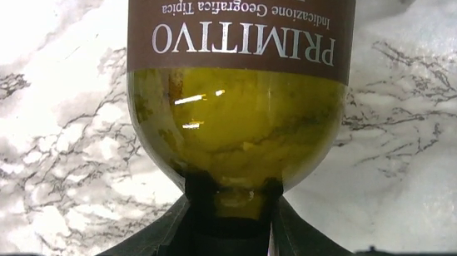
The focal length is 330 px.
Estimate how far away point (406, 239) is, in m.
0.177
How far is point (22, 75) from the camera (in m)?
0.258
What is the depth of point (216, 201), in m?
0.098
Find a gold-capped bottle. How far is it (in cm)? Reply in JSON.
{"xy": [240, 36], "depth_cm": 7.5}
